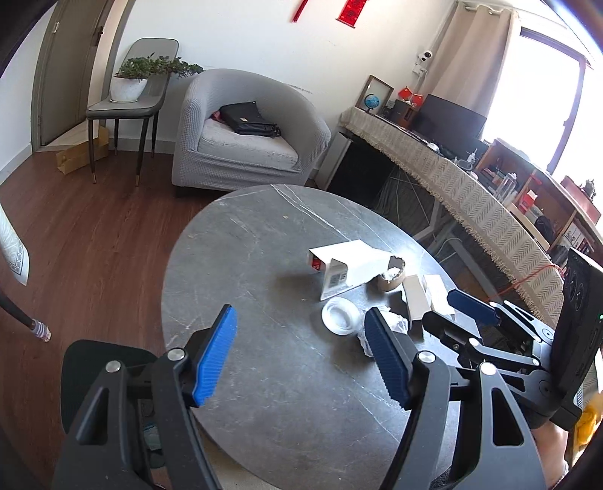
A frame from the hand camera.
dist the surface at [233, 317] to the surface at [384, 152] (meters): 1.36
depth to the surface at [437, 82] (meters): 1.21
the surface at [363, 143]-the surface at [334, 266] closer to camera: surface at [334, 266]
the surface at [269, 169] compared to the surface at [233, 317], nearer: surface at [233, 317]
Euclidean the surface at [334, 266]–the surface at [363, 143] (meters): 1.48
